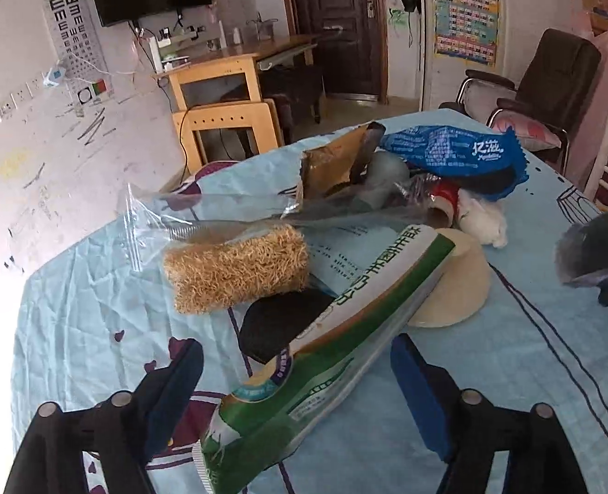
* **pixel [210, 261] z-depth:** 12.2 cm
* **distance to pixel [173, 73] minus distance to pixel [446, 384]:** 113.3 cm
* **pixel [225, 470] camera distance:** 7.1 cm
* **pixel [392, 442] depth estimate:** 9.4 cm
